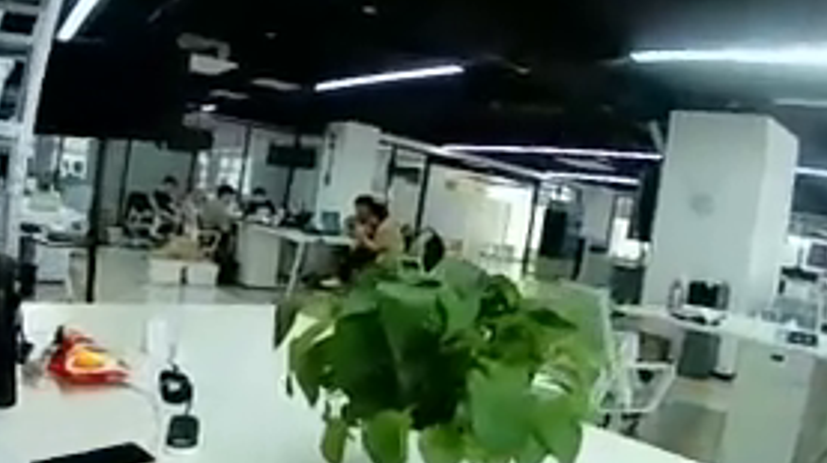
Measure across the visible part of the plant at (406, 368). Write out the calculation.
True span ≈ 36.6 cm
Endpoints: (288, 368), (613, 368)
Span in the image = 613 - 288 = 325 px
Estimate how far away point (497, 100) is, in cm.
548.6
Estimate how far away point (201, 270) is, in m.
5.89
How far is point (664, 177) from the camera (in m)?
5.72
